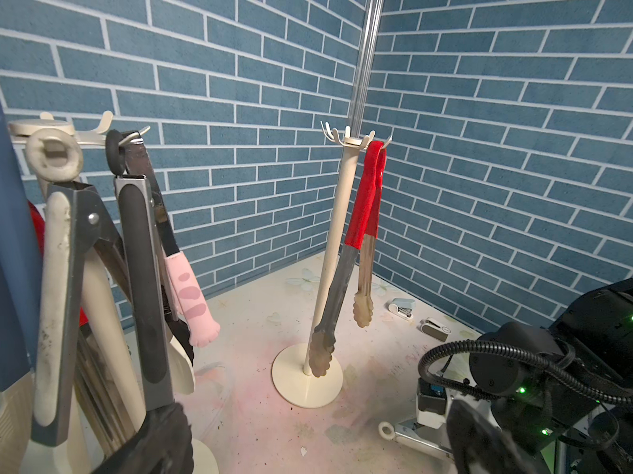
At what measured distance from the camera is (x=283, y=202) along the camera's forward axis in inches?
30.89

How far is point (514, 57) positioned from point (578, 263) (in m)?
0.453

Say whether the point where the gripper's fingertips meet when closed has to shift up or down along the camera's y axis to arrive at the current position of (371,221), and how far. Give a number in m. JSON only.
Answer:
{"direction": "up", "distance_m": 0.073}

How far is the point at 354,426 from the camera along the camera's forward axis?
17.06 inches

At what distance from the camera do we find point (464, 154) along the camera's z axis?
2.316ft

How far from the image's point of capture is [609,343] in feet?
0.794

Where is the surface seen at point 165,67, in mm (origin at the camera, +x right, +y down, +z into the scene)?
(-256, -266, 465)

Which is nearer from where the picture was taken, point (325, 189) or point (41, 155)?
point (41, 155)

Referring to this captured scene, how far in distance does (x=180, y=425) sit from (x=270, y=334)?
0.519 meters

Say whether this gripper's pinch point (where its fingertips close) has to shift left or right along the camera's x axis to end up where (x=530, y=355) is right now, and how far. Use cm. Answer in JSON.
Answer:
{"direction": "right", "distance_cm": 18.1}

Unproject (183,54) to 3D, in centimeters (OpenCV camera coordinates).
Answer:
(-23.0, -29.4, 47.8)

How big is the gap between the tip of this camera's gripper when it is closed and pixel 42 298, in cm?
15.0

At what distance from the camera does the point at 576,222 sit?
587mm

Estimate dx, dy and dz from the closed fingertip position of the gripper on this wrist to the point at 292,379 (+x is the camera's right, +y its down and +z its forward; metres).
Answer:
(-0.046, 0.198, 0.398)

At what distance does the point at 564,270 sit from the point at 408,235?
37.9cm

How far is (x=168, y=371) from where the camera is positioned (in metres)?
0.173

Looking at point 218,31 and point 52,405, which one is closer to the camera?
point 52,405

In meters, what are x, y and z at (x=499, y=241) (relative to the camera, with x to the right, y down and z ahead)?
(0.476, 0.013, 0.689)

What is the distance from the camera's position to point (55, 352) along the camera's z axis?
0.136m

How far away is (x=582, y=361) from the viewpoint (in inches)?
9.77

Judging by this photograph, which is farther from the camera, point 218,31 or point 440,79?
point 440,79

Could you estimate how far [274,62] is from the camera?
0.613 meters

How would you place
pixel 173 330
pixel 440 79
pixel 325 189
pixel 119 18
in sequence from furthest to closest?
pixel 325 189 > pixel 440 79 > pixel 119 18 > pixel 173 330

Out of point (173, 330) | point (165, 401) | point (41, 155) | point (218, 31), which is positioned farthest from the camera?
point (218, 31)

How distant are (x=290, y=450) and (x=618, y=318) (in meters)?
0.420

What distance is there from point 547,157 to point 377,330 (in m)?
0.526

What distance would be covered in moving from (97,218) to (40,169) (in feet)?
0.095
